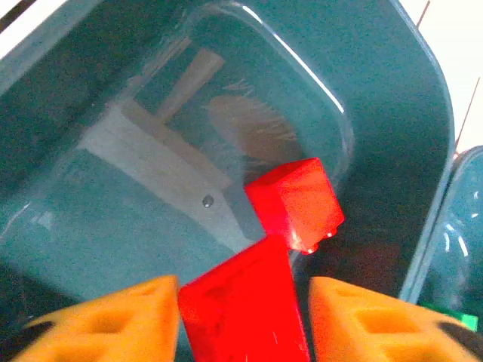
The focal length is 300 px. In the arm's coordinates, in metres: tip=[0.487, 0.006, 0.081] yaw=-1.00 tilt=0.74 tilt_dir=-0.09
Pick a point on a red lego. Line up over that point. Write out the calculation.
Red lego: at (292, 199)
Where the gripper would land: (244, 291)
Error right in the image ≈ 0.046 m
Error up in the image ≈ 0.031 m
Image right, in the arm's axes = (cos(yaw), sin(yaw)) = (cos(-1.00), sin(-1.00)) = (0.540, -0.841)
Image up, in the arm's axes = (-sin(yaw), cos(yaw)) = (0.841, 0.540)
Move = error right · image right + error up · image up = 0.046 · (0.540, -0.841) + 0.031 · (0.841, 0.540) = (0.051, -0.022) m
Target = tip + move = (0.487, 0.006) + (0.051, -0.022) = (0.538, -0.016) m
Distance to move = √(0.051² + (-0.022)²) = 0.056 m
Lined up to begin with (within 0.02 m)? 0.056 ≥ 0.02, so no
